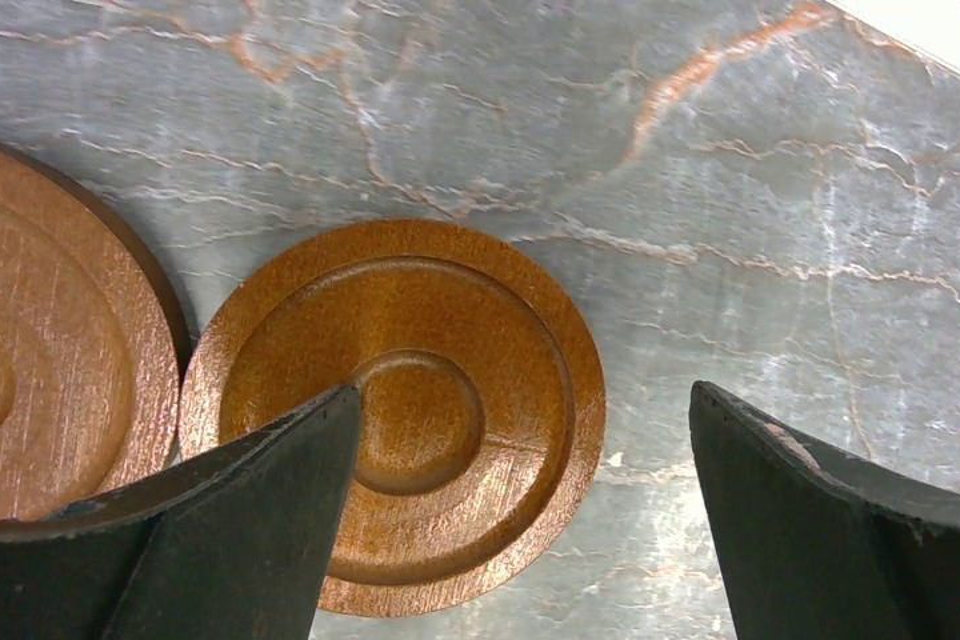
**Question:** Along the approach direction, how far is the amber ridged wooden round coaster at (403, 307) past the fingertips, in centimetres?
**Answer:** 1.7 cm

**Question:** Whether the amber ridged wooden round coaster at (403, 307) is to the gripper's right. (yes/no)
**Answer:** no

